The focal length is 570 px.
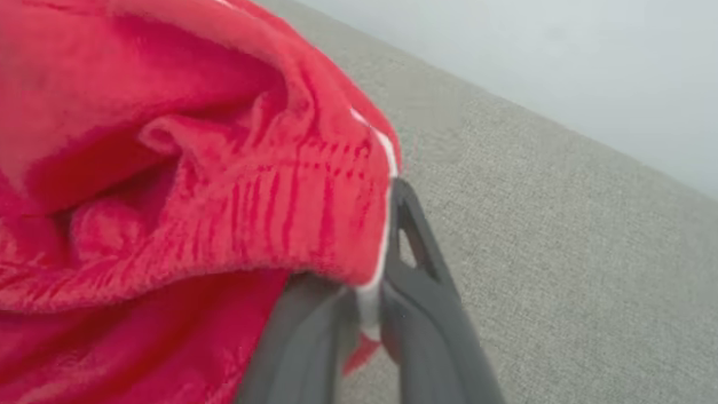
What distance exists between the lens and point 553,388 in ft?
0.729

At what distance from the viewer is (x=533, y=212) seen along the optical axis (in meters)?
0.291

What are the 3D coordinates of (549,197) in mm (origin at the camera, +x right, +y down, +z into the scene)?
(104, -2, 304)

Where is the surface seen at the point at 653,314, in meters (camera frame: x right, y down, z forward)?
(0.137, 0.052, 0.261)

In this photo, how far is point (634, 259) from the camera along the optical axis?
0.937 feet

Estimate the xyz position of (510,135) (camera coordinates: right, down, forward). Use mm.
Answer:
(94, -41, 344)

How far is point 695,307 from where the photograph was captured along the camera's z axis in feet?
0.890

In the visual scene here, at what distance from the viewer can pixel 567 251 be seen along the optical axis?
0.276m

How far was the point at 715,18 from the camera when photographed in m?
0.411

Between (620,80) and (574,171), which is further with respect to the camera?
(620,80)

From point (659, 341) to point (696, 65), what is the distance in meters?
0.294

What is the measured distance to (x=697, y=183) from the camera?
0.494m

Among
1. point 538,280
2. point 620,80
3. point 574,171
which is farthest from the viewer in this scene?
point 620,80

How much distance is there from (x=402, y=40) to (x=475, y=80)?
0.085m

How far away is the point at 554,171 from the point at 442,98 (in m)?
0.083

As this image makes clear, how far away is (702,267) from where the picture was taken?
29.5cm

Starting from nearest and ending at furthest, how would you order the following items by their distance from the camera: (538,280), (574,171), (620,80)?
(538,280) < (574,171) < (620,80)

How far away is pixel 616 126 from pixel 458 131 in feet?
0.812

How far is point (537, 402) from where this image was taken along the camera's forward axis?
21.7cm

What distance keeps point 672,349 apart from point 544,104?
0.320m

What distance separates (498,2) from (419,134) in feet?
0.784
